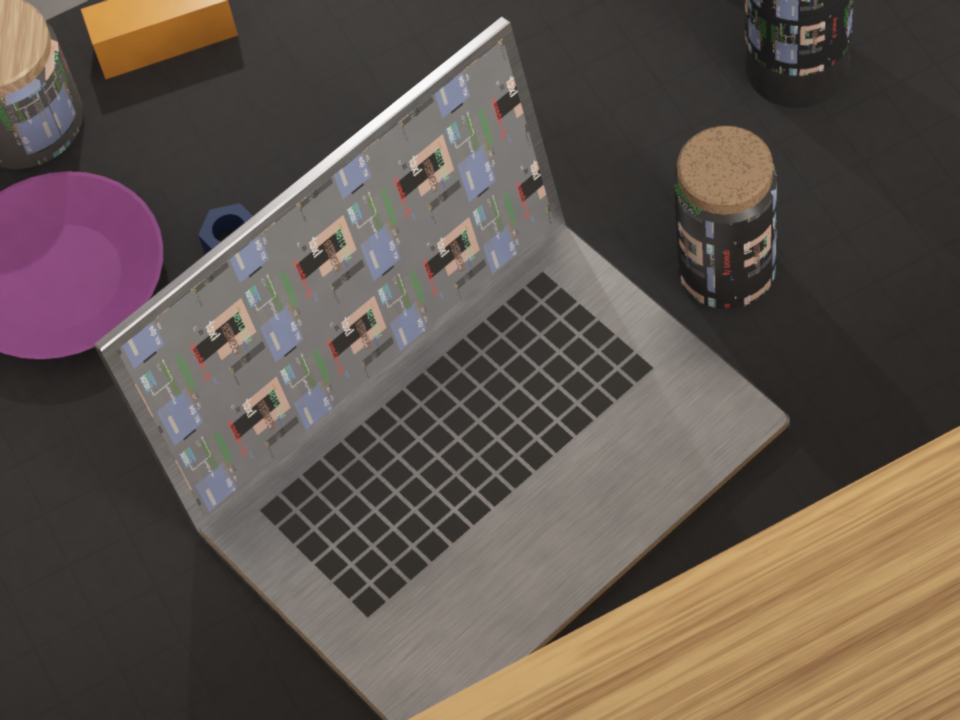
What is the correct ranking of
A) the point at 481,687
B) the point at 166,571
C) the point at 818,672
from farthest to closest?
the point at 166,571, the point at 818,672, the point at 481,687

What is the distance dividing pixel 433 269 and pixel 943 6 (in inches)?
17.76

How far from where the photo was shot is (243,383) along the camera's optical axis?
1.68 meters

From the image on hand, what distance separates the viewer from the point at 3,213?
1.87m

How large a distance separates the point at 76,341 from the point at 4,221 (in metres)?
0.12

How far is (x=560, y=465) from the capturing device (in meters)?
1.73

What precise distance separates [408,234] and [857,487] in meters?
0.39

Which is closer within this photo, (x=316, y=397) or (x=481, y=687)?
(x=481, y=687)

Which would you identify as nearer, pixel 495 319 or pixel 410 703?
pixel 410 703

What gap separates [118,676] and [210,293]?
276mm

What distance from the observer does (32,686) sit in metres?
1.70

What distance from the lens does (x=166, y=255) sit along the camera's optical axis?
6.107 ft

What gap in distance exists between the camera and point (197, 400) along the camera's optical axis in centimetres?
165.9

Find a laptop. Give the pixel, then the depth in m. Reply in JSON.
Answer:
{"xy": [431, 398], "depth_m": 1.768}

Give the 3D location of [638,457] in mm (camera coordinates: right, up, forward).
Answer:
(107, -66, 1732)

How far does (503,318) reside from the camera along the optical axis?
179.4cm

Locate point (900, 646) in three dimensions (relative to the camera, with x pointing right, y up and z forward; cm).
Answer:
(27.3, -18.6, 166.9)

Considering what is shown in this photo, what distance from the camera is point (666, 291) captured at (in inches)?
71.15

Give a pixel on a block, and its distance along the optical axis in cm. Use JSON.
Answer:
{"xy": [154, 30], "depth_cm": 191.7}
